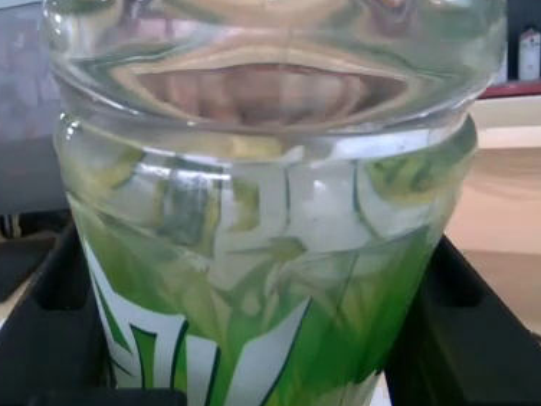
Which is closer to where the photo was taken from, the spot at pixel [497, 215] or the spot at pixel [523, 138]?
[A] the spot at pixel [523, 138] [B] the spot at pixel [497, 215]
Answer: A
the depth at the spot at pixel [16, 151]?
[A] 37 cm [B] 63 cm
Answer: B
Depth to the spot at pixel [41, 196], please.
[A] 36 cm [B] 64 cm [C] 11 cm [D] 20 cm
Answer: B
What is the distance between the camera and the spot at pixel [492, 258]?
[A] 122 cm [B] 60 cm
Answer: B
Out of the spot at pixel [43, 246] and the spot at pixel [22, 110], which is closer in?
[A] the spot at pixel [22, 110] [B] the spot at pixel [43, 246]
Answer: A
